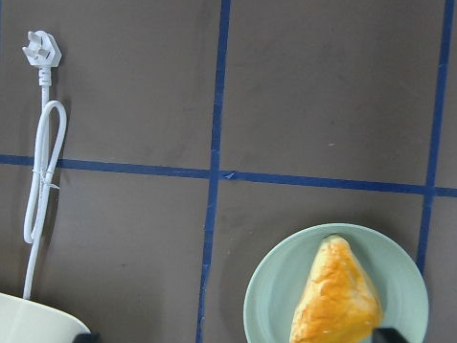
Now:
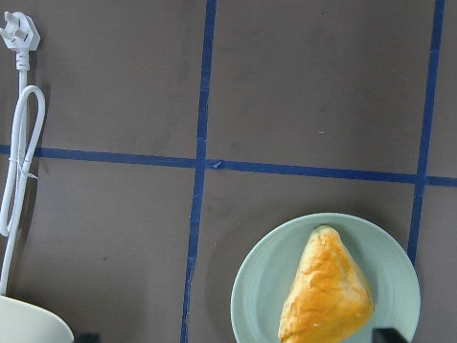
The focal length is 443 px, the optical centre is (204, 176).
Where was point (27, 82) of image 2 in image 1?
[49, 97]
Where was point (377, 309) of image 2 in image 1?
[386, 317]
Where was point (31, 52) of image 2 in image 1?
[53, 68]
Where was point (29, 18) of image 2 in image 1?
[51, 36]
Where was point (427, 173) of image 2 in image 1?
[436, 184]
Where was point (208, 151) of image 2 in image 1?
[221, 163]
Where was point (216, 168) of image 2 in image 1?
[229, 178]
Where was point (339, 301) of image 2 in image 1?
[349, 309]
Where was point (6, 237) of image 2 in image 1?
[30, 244]
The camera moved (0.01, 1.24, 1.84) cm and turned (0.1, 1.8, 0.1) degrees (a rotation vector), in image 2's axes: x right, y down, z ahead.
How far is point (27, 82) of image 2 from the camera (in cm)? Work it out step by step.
In image 1: (49, 97)
Lens distortion: small
Corrected for the turn = (49, 97) rotated by (-0.1, -1.8, -0.1) degrees = (33, 97)
Parallax in y = 97 - 82 = 15 px
Pixels from centre = 97 - 176 = -79 px
Depth = (focal length * move down - pixels from centre * move ahead) / parallax = (443 * 1.24 - (-79) * 1.84) / 15 = (549.32 - (-145.36)) / 15 = 694.68 / 15 = 46.3 cm
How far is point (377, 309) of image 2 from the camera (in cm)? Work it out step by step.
In image 1: (386, 317)
Lens distortion: small
Corrected for the turn = (386, 317) rotated by (-0.1, -1.8, -0.1) degrees = (370, 316)
Parallax in x = 370 - 377 = -7 px, too small to triangulate
Depth ~ 47.9 cm
